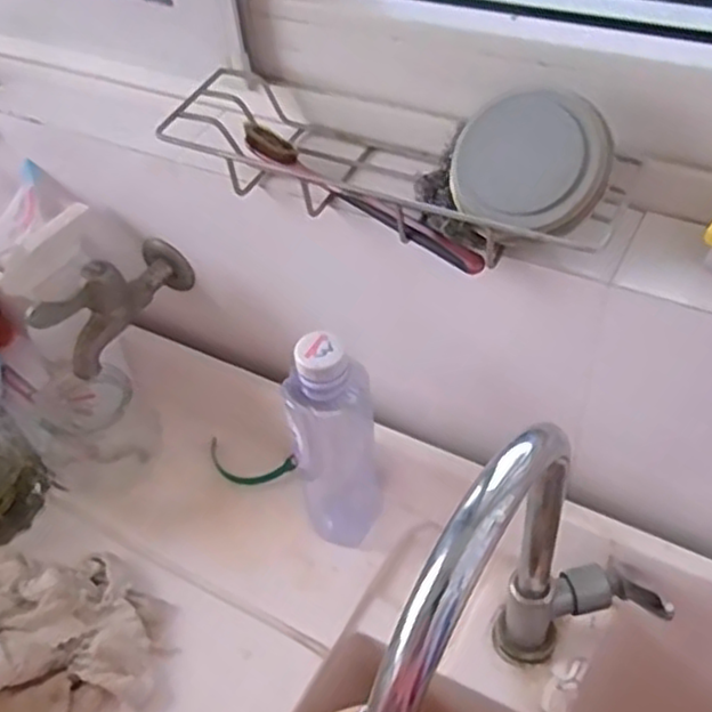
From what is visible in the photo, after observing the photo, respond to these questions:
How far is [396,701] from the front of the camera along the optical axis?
10.34 inches

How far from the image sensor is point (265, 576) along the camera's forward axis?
59.0 cm

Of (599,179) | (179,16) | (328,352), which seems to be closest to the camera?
(599,179)

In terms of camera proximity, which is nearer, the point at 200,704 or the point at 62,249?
the point at 200,704

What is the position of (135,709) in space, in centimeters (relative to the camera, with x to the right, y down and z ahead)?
(-14.5, 23.2, 51.4)

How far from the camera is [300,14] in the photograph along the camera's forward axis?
51.4 centimetres

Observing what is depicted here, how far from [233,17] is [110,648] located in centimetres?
42.5

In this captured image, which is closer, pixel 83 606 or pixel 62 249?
pixel 83 606

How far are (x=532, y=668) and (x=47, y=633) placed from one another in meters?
0.33

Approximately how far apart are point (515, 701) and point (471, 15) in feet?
1.41

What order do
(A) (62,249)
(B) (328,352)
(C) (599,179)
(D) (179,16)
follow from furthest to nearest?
(A) (62,249), (D) (179,16), (B) (328,352), (C) (599,179)

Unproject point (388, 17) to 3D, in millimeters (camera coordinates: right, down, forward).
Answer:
(20, -206, 480)

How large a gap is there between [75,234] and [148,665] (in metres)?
0.32

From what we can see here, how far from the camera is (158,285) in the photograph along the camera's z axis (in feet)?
2.04

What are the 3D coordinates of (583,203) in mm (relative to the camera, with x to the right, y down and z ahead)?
(114, -76, 393)

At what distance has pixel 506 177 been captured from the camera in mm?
406

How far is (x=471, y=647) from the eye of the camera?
538mm

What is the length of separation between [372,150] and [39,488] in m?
0.39

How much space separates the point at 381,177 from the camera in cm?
50.1

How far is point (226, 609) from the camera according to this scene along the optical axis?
56.8 centimetres

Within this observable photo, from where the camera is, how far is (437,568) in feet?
0.86

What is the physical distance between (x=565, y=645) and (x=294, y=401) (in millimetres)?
252

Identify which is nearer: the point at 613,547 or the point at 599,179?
the point at 599,179
